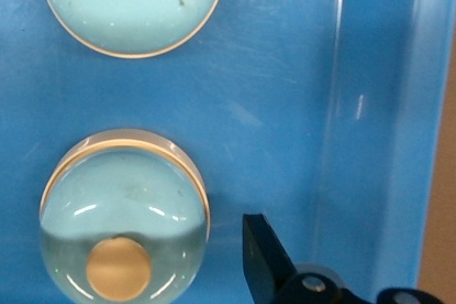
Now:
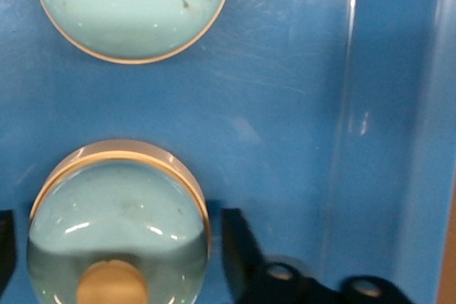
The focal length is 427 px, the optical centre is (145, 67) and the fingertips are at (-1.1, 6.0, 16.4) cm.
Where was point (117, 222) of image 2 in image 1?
[122, 203]
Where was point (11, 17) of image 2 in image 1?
[20, 16]
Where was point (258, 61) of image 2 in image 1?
[252, 53]
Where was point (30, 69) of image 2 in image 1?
[39, 65]
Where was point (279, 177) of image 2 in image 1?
[274, 163]
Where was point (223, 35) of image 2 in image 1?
[219, 30]
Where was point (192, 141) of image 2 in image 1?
[193, 130]
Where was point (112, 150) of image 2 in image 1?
[116, 138]
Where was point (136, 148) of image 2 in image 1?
[139, 136]
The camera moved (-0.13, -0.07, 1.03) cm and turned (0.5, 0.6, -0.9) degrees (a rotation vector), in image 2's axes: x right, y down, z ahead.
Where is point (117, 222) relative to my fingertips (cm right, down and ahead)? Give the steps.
Match in image 1: (122, 203)
Lens distortion: small
With the camera's turn undone = (122, 203) rotated by (-0.5, -0.6, 0.9) degrees = (115, 207)
Parallax in y = 207 - 222 = -15 px
Pixels from centre = 207 - 67 = 140 px
Depth = (focal length * move down - pixels from centre * move ahead) / parallax = (427 * (-0.07) - 140 * 1.03) / (-15) = (-29.89 - 144.2) / (-15) = -174.09 / (-15) = 11.6 cm
Right of the camera = (x - centre x) * depth / focal length = (117 - 145) * 11.6 / 427 = -0.8 cm
Down from the camera = (y - centre y) * depth / focal length = (222 - 67) * 11.6 / 427 = 4.2 cm
Offset = (right, down, depth) - fingertips = (-0.8, 4.2, 11.6) - (-1.1, 6.0, 16.4) = (0.3, -1.8, -4.8) cm
Would closing now pinch that exact spot? no
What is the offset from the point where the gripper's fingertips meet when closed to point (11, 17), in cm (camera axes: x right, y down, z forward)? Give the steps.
Match in image 1: (20, 16)
Lens distortion: small
With the camera's turn undone = (20, 16) rotated by (-0.5, -0.6, 0.9) degrees = (16, 18)
Parallax in x = 16 - 11 = 5 px, too small to triangulate
Depth ≈ 15.0 cm
Right of the camera = (x - centre x) * depth / focal length = (11 - 145) * 15.0 / 427 = -4.7 cm
Down from the camera = (y - centre y) * depth / focal length = (17 - 67) * 15.0 / 427 = -1.8 cm
Offset = (right, down, depth) - fingertips = (-4.7, -1.8, 15.0) - (-1.1, 6.0, 16.4) = (-3.6, -7.8, -1.4) cm
Would closing now pinch that exact spot? no
